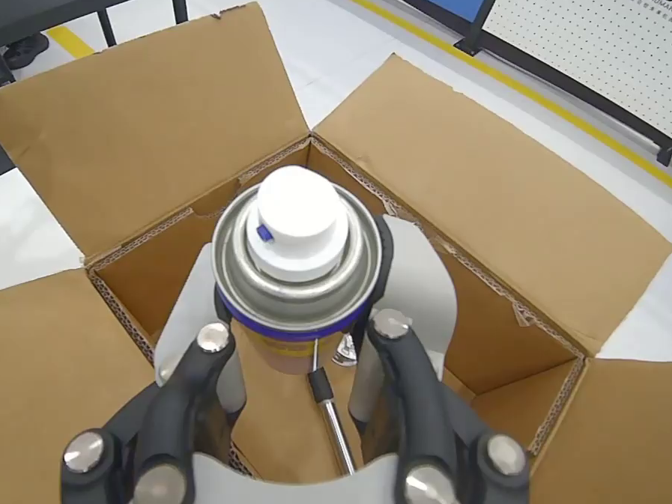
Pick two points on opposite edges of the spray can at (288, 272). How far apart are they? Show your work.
Physical size ≈ 4.4 cm
Endpoints: (233, 317), (366, 209)
Apparent size = sqrt((366 - 233)^2 + (317 - 209)^2) = 171 px
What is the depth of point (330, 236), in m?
0.08
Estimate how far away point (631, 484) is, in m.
0.18
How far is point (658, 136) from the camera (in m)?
1.75
